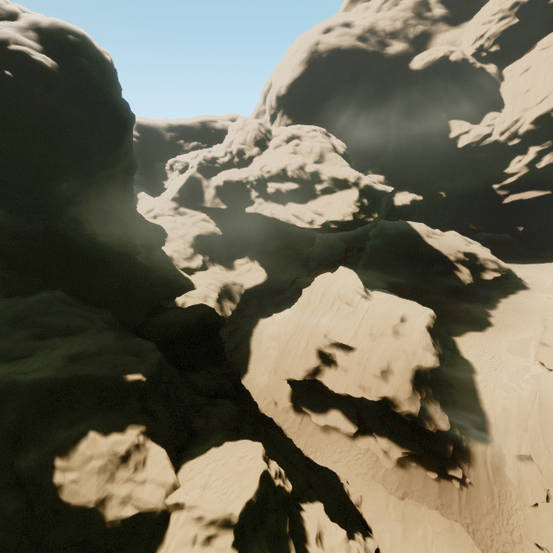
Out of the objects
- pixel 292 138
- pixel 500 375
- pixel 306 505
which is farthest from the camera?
pixel 292 138

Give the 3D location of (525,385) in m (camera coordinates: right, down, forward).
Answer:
(22.99, 10.08, 25.50)

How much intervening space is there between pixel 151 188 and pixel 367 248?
49.8 meters

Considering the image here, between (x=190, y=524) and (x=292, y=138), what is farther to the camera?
(x=292, y=138)

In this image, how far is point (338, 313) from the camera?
2925 centimetres

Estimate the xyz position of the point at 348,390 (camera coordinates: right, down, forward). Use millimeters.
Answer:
(6262, 9863, 24000)

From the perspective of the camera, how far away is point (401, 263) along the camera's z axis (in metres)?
43.9

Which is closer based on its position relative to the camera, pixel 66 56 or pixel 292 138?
pixel 66 56

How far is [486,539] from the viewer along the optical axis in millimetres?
18016

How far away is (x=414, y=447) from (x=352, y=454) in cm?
487

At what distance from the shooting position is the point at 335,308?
2997cm

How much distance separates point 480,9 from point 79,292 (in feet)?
338

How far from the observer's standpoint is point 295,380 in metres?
26.4

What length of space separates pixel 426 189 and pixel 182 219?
55.6 metres

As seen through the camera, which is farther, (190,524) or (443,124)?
(443,124)

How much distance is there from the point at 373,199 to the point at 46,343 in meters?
40.1

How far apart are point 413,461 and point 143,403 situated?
20642 millimetres

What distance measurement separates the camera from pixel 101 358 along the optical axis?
13797 millimetres

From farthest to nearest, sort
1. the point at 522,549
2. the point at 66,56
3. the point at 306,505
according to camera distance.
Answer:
1. the point at 66,56
2. the point at 522,549
3. the point at 306,505

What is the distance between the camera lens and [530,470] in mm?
20797

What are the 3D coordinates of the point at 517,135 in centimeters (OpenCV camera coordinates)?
(4974, -2920, 5716)

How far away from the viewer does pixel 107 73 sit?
25281 mm

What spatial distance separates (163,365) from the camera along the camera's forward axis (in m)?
15.7
